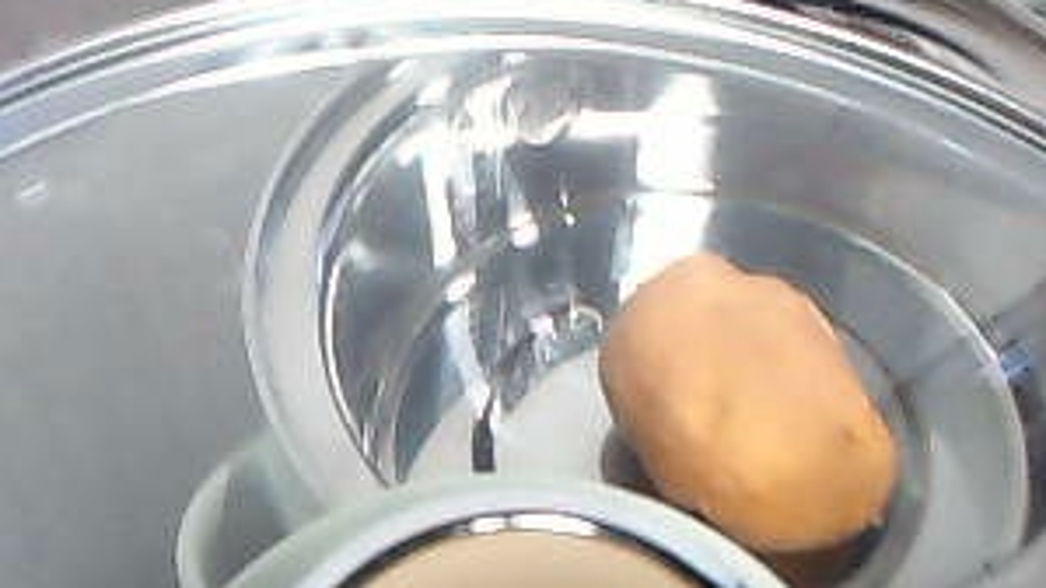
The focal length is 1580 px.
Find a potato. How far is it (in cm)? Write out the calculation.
Location: (750, 421)
Endpoints: (663, 269), (823, 549)
Apparent size = √((823 − 663)² + (549 − 269)²) = 322 px
True size ≈ 8.7 cm
Depth = focal length × true size ÷ apparent size = 1580 × 8.7 ÷ 322 = 42.7 cm
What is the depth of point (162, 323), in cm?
54.9
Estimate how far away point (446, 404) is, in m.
0.419
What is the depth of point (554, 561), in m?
0.114
